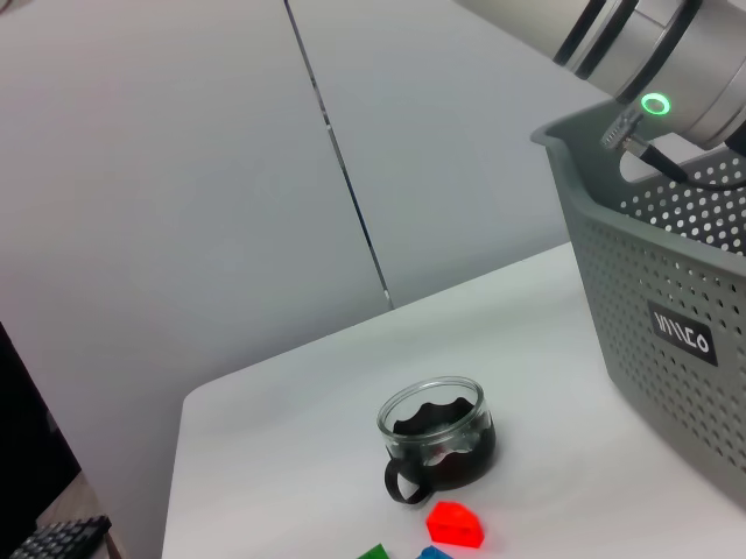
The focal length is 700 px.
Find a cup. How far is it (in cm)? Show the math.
Pixel: (436, 425)
Opposite edges: (388, 452), (491, 418)
Apparent size = sqrt((491 - 388)^2 + (452 - 418)^2) = 108 px
Physical size ≈ 7.4 cm
Depth = focal length * physical size / apparent size = 700 * 7.4 / 108 = 48.0 cm
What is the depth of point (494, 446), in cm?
48.9
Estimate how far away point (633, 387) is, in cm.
46.8
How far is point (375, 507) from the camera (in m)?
0.487
